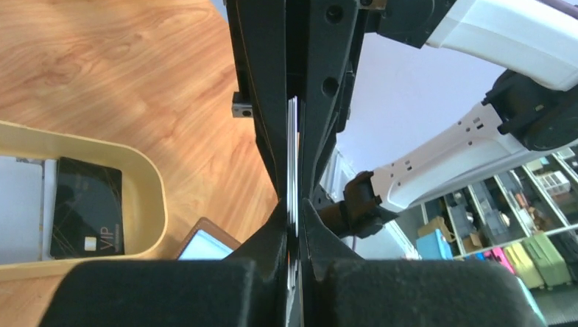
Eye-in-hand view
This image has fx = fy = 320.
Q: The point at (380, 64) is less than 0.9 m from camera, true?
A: Yes
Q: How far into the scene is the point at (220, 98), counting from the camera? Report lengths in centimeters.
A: Its depth is about 51.9 cm.
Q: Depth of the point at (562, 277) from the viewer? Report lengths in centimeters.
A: Around 330.3 cm.
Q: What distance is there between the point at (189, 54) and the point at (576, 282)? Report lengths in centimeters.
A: Somewhere around 454.1 cm.
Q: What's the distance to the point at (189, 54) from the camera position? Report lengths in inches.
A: The camera is 19.8 in from the point at (189, 54).
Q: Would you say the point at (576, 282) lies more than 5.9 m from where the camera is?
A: No
